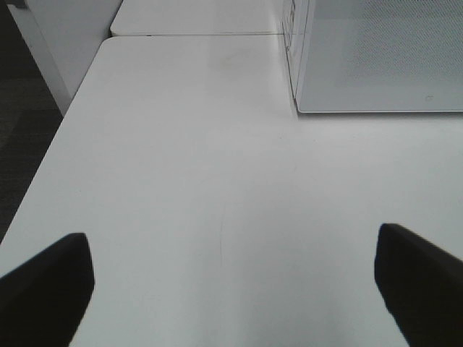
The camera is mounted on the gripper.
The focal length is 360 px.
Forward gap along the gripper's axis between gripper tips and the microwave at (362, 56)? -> 36.4 centimeters
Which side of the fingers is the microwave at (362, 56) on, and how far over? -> Right by 17.2 centimeters
